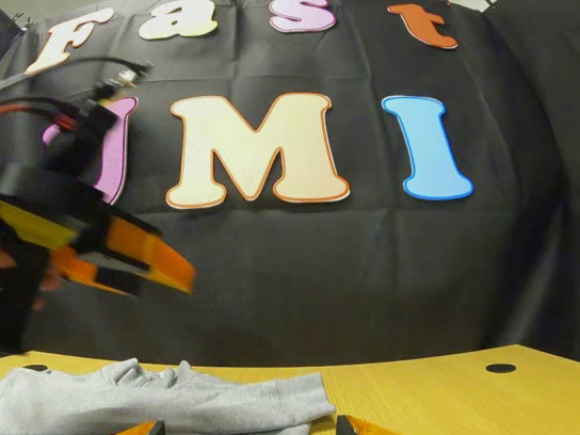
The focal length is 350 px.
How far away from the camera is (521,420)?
0.847 ft

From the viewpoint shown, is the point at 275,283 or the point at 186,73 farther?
the point at 186,73

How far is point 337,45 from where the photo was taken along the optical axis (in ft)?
2.567

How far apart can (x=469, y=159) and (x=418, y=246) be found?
27.3cm

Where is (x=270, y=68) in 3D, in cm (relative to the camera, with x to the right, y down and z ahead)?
(-3.6, -41.3, 76.3)

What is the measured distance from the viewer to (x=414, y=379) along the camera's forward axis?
1.595ft

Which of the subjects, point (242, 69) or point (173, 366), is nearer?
point (173, 366)

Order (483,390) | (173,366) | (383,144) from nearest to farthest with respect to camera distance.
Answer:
(483,390) < (173,366) < (383,144)

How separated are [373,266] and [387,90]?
1.529 ft

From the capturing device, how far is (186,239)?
26.14 inches

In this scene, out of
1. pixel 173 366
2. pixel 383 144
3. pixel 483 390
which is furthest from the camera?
pixel 383 144

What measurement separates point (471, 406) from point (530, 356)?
0.294 metres

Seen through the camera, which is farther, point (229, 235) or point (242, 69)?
point (242, 69)

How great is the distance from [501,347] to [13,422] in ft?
2.911

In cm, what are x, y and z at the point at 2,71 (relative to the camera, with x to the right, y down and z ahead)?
(-101.8, -69.8, 82.5)

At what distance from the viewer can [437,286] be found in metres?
0.644

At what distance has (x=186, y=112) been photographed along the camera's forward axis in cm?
72.9

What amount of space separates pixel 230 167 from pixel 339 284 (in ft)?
1.118

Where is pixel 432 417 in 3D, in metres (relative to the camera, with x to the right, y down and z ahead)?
(0.183, 0.261, 0.323)

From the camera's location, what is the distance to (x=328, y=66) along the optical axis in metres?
0.764

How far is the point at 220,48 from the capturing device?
78.5 cm

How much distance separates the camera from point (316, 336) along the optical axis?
0.625 meters

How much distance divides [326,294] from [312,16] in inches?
33.27
